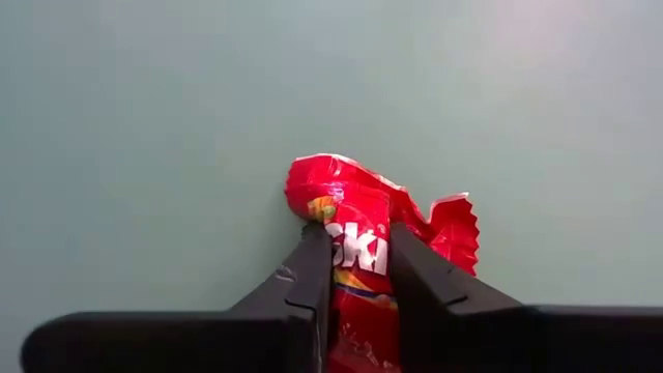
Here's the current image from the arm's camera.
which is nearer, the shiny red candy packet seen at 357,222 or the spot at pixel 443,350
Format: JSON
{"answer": "spot at pixel 443,350"}
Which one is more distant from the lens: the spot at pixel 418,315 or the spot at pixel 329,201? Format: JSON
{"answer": "spot at pixel 329,201"}
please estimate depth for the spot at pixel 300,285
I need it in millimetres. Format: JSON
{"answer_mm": 67}
